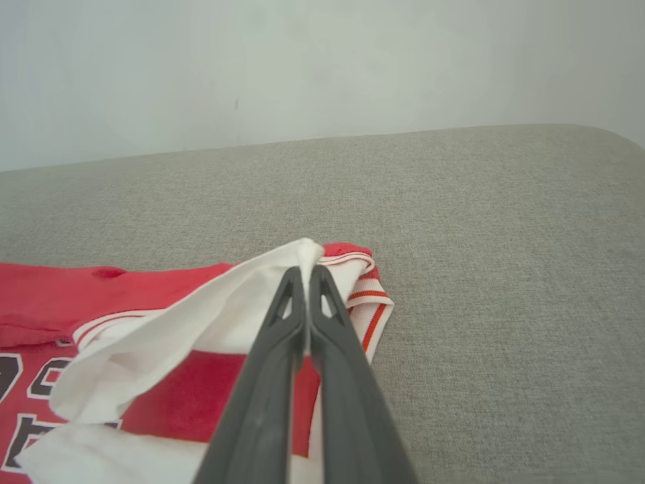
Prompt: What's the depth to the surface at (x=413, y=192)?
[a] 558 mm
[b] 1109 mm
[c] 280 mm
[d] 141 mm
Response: [c]

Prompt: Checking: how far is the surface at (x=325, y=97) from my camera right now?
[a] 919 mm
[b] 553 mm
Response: [b]

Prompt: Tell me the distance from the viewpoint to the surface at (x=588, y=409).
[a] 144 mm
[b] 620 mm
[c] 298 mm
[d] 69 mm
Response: [a]

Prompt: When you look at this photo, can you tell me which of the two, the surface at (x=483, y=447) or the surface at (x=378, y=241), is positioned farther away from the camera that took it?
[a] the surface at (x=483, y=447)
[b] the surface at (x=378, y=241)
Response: [b]

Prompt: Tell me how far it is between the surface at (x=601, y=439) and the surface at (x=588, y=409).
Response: 13 mm

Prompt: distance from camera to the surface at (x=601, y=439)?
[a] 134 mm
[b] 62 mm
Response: [a]

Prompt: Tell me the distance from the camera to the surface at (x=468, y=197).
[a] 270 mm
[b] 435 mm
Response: [a]

